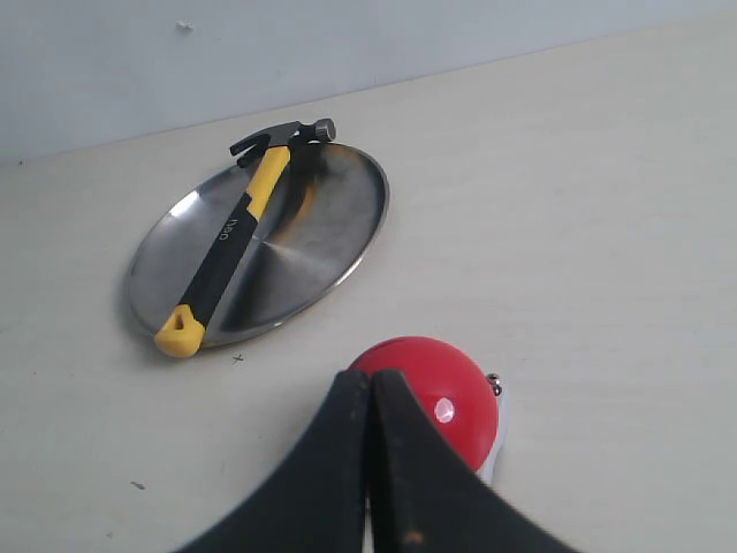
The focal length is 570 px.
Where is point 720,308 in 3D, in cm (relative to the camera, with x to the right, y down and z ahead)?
(20.4, 3.1, 33.1)

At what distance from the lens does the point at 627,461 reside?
29.0 cm

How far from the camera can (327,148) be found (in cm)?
56.5

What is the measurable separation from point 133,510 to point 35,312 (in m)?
0.282

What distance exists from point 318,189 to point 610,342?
0.304 m

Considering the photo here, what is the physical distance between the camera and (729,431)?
28.4 centimetres

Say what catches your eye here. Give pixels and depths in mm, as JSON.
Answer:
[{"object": "hammer", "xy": [236, 230], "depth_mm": 470}, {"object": "plate", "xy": [310, 230], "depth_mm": 508}, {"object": "red button", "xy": [445, 396], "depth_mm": 296}]

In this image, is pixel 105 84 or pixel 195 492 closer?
pixel 195 492

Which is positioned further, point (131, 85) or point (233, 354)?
point (131, 85)

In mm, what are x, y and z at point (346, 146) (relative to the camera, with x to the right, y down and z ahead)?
(-20, -105, 552)

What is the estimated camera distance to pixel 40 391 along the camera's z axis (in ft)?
1.565

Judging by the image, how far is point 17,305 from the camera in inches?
22.86

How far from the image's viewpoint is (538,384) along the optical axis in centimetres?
33.5

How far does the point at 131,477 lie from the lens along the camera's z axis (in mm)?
385

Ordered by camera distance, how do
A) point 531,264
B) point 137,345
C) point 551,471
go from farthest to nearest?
point 137,345 > point 531,264 > point 551,471

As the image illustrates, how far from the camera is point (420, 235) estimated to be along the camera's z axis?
18.00 inches

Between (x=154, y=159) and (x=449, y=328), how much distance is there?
491 millimetres

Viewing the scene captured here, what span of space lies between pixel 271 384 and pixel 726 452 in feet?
0.890
